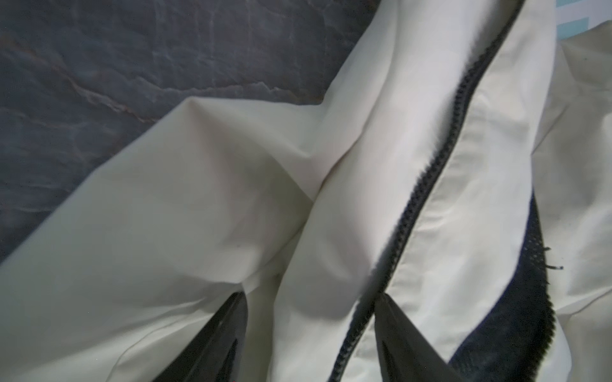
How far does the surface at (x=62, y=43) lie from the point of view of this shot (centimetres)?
The estimated depth of the surface at (x=62, y=43) from the camera is 6.8 centimetres.
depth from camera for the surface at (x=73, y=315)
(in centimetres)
The surface at (x=73, y=315) sits 7.8 centimetres from the camera.
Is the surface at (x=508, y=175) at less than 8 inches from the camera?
Yep
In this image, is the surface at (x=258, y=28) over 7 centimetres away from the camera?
Yep
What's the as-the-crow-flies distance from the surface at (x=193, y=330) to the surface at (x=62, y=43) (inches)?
The distance from the surface at (x=193, y=330) to the surface at (x=62, y=43) is 4.4 inches.
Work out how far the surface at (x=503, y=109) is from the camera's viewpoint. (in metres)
From the lens, the surface at (x=503, y=109) is about 0.096 metres away.
